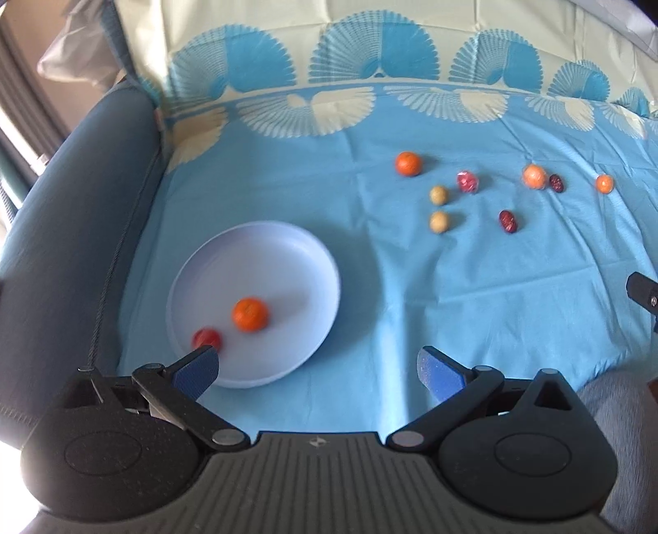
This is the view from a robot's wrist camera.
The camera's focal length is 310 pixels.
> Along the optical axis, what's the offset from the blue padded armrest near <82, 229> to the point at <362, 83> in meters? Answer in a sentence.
Behind the blue padded armrest near <82, 229>, at a greater camera distance, sits the point at <362, 83>, by 0.224 m.
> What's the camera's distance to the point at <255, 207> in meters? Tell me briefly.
The scene depth at the point at <255, 207> is 0.422 m.
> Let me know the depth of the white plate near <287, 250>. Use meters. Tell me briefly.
The white plate near <287, 250> sits 0.361 m from the camera.
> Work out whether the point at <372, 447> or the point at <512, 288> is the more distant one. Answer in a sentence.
From the camera's viewpoint, the farther of the point at <372, 447> and the point at <512, 288> is the point at <512, 288>.
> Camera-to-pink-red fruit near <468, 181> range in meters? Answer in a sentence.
From the lens, the pink-red fruit near <468, 181> is about 0.374 m away.
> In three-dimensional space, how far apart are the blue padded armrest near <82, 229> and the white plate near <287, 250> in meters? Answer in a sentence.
From the blue padded armrest near <82, 229> to the white plate near <287, 250> it is 0.278 m.
